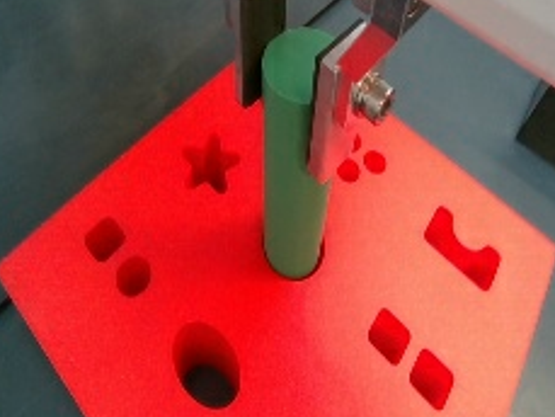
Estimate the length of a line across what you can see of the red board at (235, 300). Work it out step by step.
True size ≈ 26.1 cm
Edge pixels: (29, 240), (515, 383)
Size in the image = sqrt((515 - 29)^2 + (383 - 240)^2) = 507 px
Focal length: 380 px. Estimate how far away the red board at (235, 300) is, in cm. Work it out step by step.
Depth = focal length * true size / size in the image = 380 * 26.1 / 507 = 19.6 cm
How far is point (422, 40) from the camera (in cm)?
40.5
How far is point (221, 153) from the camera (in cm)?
25.0
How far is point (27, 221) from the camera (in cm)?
24.3
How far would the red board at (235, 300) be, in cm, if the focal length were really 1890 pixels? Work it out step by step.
Depth = focal length * true size / size in the image = 1890 * 26.1 / 507 = 97.3 cm
